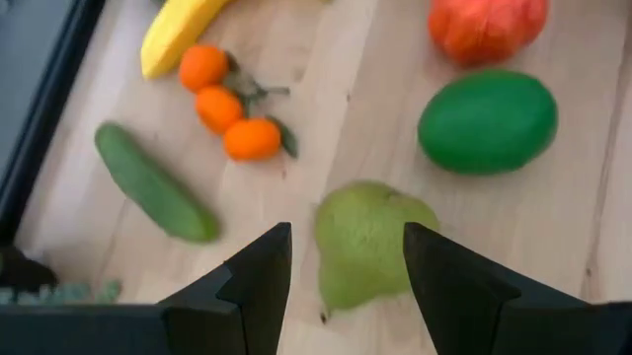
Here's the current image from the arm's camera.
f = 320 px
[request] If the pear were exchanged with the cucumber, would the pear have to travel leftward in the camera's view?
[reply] yes
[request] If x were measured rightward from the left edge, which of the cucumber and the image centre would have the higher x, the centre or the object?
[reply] the centre
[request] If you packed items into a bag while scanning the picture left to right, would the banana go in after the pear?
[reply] no
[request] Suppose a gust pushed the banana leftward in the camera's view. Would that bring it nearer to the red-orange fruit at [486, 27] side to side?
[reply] no
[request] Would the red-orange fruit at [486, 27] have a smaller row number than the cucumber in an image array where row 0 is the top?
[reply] yes
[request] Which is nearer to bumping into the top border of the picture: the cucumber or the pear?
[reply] the cucumber
